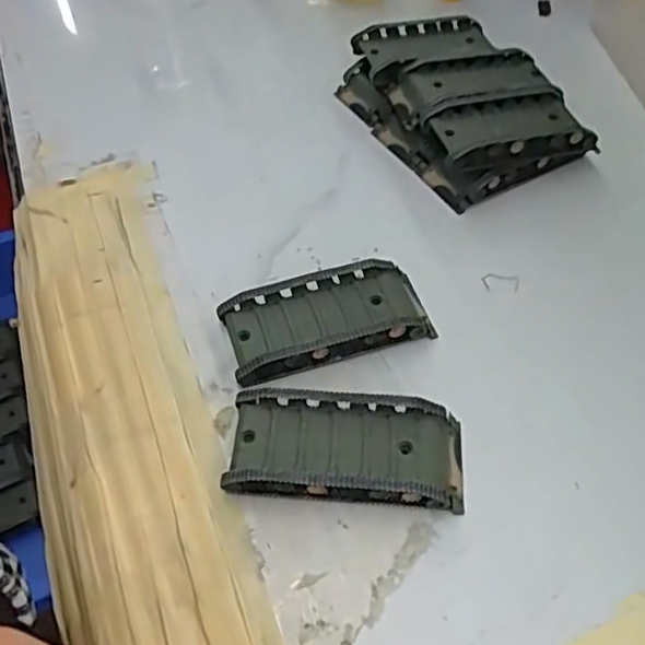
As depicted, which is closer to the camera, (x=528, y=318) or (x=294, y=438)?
(x=294, y=438)

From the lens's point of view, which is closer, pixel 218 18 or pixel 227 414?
pixel 227 414

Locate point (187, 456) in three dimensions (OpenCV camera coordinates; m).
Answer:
(-0.057, 0.057, 0.284)

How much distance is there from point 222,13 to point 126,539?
1.093ft

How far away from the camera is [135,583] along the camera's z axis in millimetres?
251

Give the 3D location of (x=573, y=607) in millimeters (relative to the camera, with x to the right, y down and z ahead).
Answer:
(95, 108, 254)

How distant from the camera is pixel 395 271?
1.108 ft

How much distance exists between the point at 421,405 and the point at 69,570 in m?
0.156

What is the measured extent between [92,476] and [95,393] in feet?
0.130

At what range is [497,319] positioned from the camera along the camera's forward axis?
13.17 inches

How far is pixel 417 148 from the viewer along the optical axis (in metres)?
0.399

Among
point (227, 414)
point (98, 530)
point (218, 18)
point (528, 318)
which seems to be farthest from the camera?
point (218, 18)

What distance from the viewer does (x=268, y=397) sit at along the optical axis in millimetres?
289

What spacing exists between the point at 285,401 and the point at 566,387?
0.442 ft

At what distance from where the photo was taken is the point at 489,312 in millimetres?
337

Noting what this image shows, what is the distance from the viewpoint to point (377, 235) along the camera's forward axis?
369 mm

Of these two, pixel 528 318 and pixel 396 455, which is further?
pixel 528 318

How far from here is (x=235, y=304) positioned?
0.322 m

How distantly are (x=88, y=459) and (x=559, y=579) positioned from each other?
0.645 ft

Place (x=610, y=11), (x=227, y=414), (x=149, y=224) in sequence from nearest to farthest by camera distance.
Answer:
(x=227, y=414) → (x=149, y=224) → (x=610, y=11)

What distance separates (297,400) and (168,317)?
84 millimetres

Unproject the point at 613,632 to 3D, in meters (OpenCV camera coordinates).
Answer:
(0.107, 0.114, 0.246)

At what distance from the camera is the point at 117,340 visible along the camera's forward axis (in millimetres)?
315
